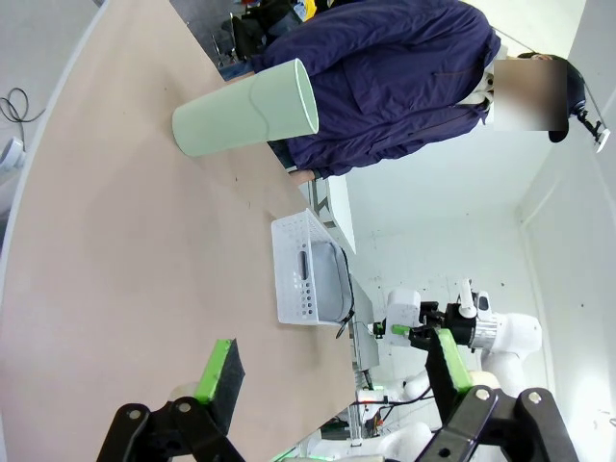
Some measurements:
Camera distance of the cup located at (x=246, y=107)?
approximately 13.7 inches
Could you estimate how far the spot at (x=186, y=139) is from the camera?
approximately 14.9 inches
Between the cup located at (x=246, y=107) and the spot at (x=94, y=412), how far is it?
approximately 12.6 inches
The spot at (x=186, y=139) from the spot at (x=19, y=256), distance?
approximately 9.7 inches
How far away does the spot at (x=320, y=242) sit from the point where this was shot?
approximately 31.2 inches
how far away is the spot at (x=17, y=251) from the camera in this shot
approximately 6.8 inches
How much farther from the camera is the spot at (x=94, y=412) than the spot at (x=19, y=256)?
approximately 1.3 inches
